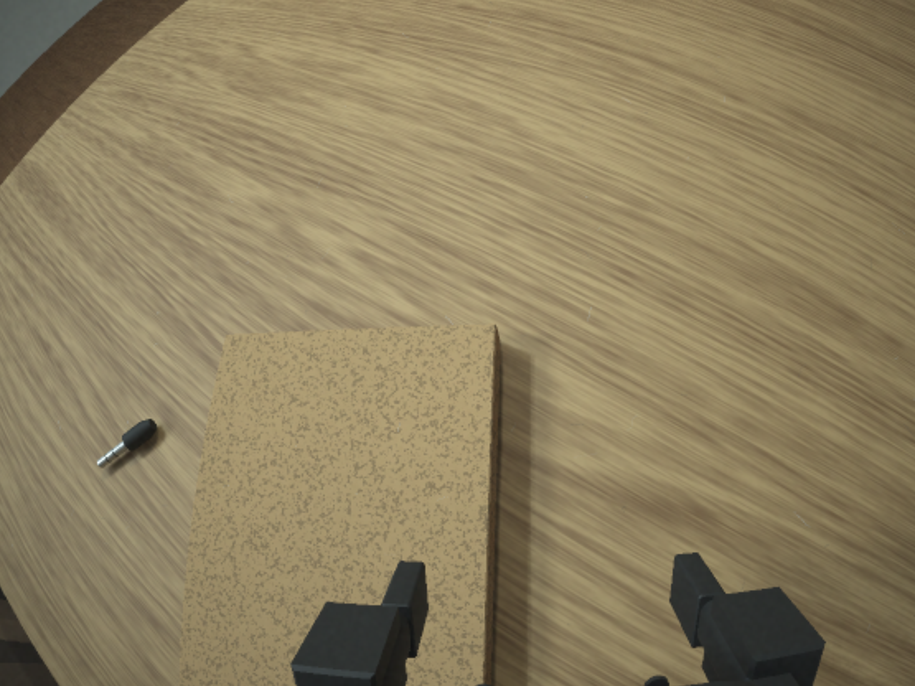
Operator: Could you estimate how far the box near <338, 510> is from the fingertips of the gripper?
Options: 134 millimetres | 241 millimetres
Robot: 134 millimetres
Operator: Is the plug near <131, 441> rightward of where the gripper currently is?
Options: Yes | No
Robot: No
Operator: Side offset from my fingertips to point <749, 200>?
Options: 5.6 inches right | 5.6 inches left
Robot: 5.6 inches right
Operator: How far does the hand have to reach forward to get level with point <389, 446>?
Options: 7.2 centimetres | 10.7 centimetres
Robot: 10.7 centimetres
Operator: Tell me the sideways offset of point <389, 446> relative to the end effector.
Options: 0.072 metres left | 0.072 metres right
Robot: 0.072 metres left
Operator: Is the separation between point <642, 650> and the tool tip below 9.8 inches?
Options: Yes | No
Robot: Yes
